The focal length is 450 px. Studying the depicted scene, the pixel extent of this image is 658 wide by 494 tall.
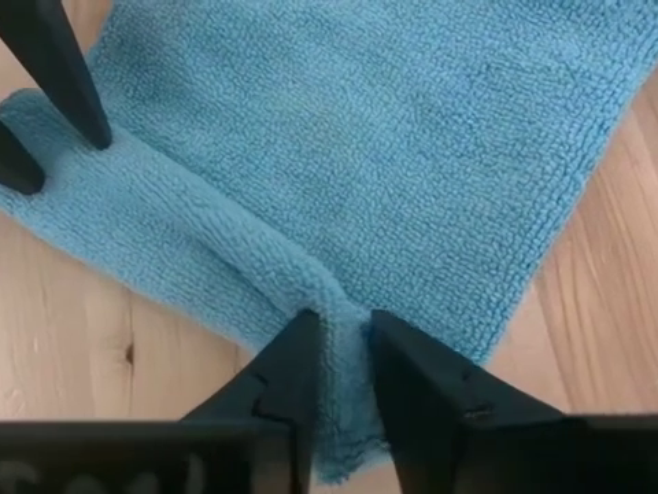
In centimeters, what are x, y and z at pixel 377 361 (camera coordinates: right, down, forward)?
(1.0, 2.4, 9.4)

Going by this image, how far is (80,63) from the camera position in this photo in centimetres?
10.7

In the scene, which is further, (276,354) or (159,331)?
(159,331)

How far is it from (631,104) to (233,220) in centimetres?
12.6

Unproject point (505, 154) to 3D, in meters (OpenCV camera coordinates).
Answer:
(0.047, -0.025, 0.123)

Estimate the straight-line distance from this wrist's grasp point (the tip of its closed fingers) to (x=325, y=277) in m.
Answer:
0.012

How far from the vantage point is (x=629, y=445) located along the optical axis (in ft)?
0.119

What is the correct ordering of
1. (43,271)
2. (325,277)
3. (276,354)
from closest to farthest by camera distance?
(276,354) < (325,277) < (43,271)

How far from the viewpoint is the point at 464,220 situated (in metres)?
0.119

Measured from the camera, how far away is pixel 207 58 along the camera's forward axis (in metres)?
0.133

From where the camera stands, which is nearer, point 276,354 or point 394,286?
point 276,354

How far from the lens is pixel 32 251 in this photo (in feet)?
0.445

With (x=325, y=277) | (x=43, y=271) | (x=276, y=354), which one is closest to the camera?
(x=276, y=354)

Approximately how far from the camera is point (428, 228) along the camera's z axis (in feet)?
0.392

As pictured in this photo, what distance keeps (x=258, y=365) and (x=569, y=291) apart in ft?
0.324

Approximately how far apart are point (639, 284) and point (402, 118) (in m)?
0.082

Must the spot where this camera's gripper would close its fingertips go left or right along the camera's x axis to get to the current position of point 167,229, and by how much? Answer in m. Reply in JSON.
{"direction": "left", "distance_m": 0.046}

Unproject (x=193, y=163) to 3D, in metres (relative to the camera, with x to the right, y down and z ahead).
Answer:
(-0.039, -0.024, 0.125)

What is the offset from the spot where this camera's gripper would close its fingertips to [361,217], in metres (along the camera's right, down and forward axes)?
(0.005, -0.027, 0.011)

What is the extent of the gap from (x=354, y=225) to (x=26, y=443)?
0.095 meters

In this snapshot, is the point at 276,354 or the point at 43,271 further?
the point at 43,271

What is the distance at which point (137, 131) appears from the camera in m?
0.129

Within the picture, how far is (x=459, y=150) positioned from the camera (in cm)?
12.4

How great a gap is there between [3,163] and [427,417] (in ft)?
0.388

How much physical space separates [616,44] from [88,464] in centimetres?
15.3

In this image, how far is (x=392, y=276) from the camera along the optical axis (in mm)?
117

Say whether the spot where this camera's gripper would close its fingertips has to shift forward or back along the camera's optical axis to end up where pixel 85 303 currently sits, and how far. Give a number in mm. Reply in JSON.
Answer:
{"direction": "forward", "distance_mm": 22}
